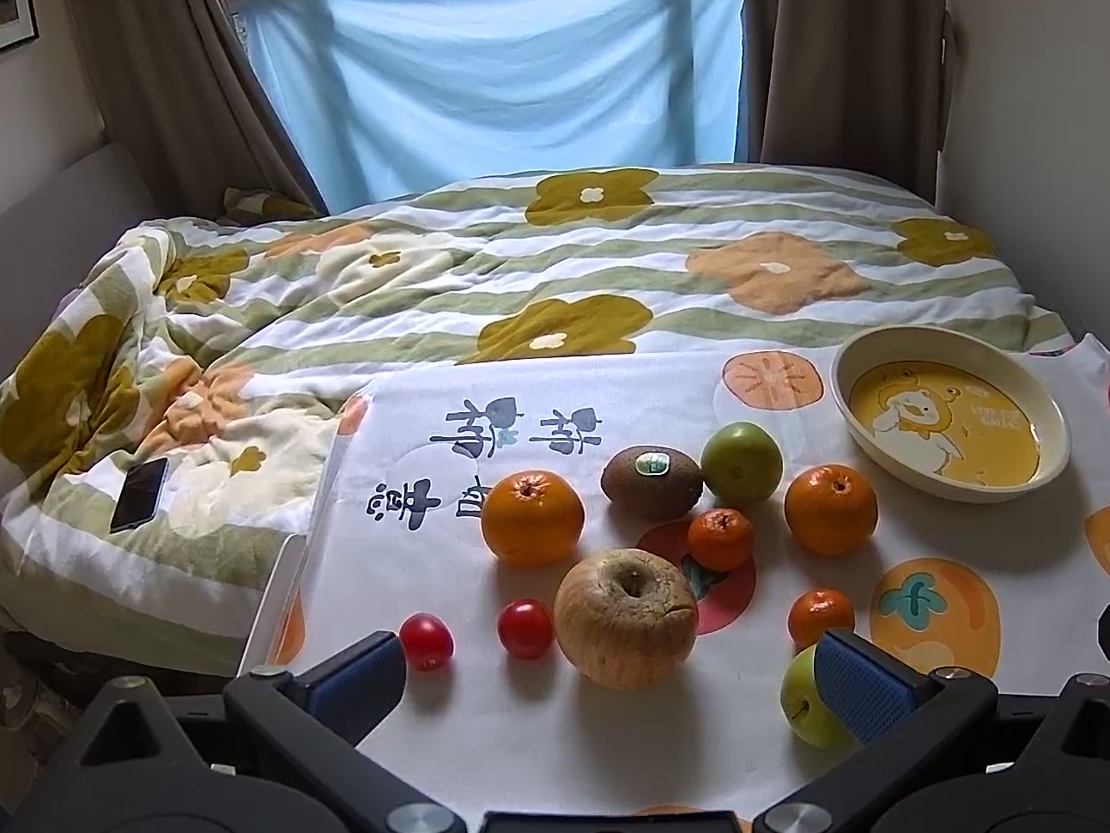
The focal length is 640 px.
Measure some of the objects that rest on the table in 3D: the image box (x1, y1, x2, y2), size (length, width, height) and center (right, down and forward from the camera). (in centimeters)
large apple: [554, 549, 697, 690]; [6.5, 6.2, 6.2]; [3.6, 11.0, 30.9] cm
orange fruit: [784, 464, 878, 556]; [5.7, 4.4, 4.4]; [16.5, 5.9, 36.0] cm
orange fruit: [481, 470, 585, 568]; [5.9, 4.4, 5.0]; [-1.3, 6.6, 38.2] cm
orange fruit: [687, 508, 754, 573]; [3.8, 2.8, 2.9]; [9.7, 7.6, 36.5] cm
green apple: [701, 422, 783, 507]; [4.8, 3.8, 4.8]; [11.8, 3.6, 39.4] cm
brown kiwi: [601, 445, 703, 521]; [6.2, 3.6, 3.7]; [6.0, 4.7, 40.1] cm

